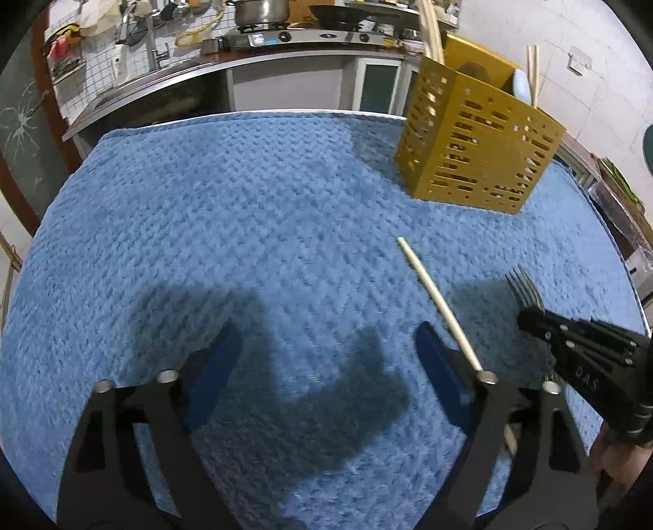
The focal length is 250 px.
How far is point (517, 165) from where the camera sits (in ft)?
0.588

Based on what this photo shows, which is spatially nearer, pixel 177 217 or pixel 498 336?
pixel 498 336

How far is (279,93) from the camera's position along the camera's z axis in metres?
0.848

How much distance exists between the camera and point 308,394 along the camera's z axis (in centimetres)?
12.4

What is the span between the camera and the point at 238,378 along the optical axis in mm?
125

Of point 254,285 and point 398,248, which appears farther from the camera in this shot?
point 398,248

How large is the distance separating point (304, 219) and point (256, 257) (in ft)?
0.160

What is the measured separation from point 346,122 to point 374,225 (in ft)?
0.618

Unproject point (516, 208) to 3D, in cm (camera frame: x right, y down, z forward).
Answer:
(21.9, -6.0, 22.5)

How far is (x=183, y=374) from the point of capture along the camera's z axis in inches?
2.73

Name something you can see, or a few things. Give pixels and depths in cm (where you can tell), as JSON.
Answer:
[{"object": "stove", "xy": [302, 36]}, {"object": "white chopstick", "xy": [439, 301], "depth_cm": 15.9}, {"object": "blue towel", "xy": [244, 228], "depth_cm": 18.5}, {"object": "yellow perforated utensil holder", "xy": [477, 138], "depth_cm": 16.4}]

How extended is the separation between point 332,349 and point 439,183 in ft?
0.565

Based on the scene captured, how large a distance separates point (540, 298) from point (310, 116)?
34.5cm

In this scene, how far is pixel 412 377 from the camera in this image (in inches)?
5.19

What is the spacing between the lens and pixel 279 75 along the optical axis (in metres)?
0.778

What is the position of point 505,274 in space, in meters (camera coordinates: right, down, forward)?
(0.157, 0.012, 0.181)

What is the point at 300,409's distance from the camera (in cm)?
11.8

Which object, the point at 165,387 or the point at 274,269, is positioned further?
the point at 274,269
